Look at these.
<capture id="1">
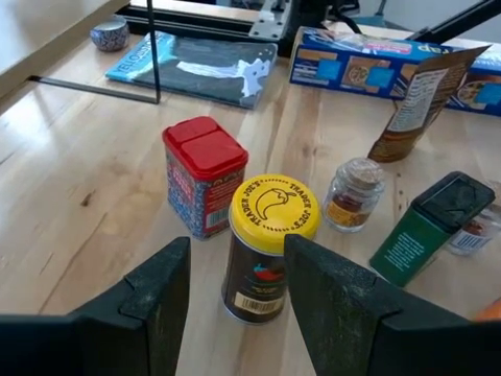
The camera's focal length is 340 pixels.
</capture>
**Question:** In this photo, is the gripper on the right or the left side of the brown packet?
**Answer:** left

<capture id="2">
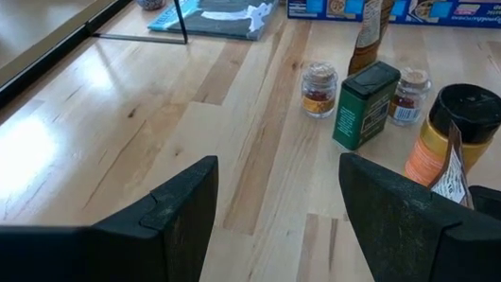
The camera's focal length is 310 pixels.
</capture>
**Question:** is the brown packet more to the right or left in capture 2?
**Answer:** right

